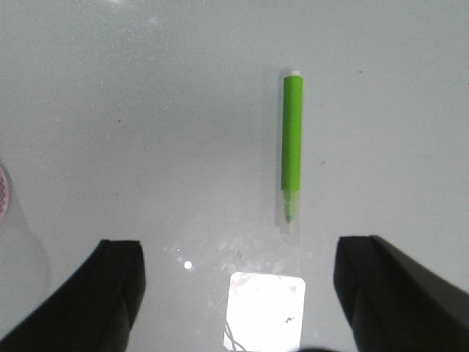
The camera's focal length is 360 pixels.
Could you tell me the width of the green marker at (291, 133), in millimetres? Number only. 16
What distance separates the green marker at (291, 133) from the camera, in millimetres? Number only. 288
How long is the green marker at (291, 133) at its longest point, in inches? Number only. 4.8
